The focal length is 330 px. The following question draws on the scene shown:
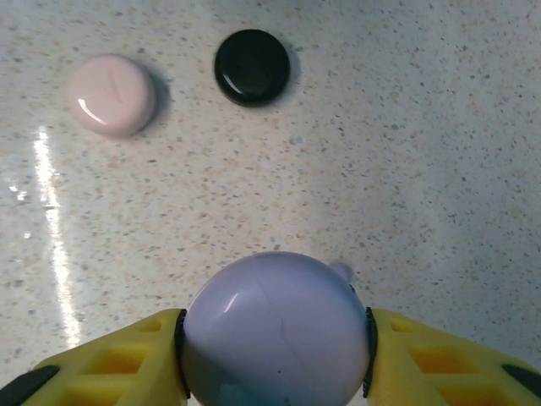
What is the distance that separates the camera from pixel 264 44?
20.5 centimetres

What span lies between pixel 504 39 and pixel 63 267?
0.35 metres

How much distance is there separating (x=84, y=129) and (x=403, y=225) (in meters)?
0.22

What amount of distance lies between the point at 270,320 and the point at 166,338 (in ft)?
0.08

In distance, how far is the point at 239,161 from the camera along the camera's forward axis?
21.7 cm

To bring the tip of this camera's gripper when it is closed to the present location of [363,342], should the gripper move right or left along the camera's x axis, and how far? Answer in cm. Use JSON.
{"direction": "right", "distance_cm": 2.0}

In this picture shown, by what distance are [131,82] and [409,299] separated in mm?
226

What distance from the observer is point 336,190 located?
22.4cm

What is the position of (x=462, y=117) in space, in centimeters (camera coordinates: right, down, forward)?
(13.9, -6.5, 23.9)

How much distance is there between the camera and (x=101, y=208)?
8.07 inches

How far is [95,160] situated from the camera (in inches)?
8.12

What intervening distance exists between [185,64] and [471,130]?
0.21 meters

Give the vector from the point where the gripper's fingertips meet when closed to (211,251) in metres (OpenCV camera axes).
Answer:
(-0.040, -0.006, 0.118)

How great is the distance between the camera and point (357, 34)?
23.3 centimetres

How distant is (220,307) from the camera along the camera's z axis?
77 mm

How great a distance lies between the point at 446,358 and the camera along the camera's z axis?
0.07 meters

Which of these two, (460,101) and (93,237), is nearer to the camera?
(93,237)

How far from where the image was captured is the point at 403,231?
228 mm

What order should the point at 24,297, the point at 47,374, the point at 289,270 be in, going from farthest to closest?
the point at 24,297 > the point at 289,270 > the point at 47,374

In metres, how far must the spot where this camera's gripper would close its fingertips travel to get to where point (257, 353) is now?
0.02

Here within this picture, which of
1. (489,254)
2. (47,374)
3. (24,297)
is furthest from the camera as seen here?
(489,254)

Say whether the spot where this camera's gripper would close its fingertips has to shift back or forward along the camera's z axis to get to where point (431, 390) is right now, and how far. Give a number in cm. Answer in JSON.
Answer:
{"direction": "back", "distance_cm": 3.8}

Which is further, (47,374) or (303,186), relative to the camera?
(303,186)

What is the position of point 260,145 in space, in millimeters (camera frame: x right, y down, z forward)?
(-7, -40, 220)

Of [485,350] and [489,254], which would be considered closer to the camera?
[485,350]

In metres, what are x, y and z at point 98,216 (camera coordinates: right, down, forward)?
(-0.108, 0.006, 0.204)

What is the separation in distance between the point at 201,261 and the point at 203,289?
0.428 feet
